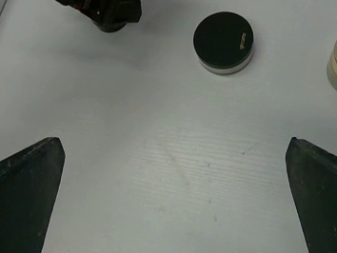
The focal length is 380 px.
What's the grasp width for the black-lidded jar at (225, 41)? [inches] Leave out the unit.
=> 2.4
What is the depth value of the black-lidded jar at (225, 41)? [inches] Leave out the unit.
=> 15.0
